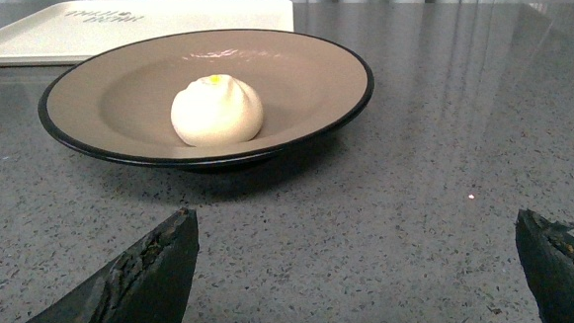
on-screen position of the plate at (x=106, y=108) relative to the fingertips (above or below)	Above.
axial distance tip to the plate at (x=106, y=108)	18 cm.
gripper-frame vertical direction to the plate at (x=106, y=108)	Down.
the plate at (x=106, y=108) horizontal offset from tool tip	16 cm left.
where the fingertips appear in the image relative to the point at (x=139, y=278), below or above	Above.
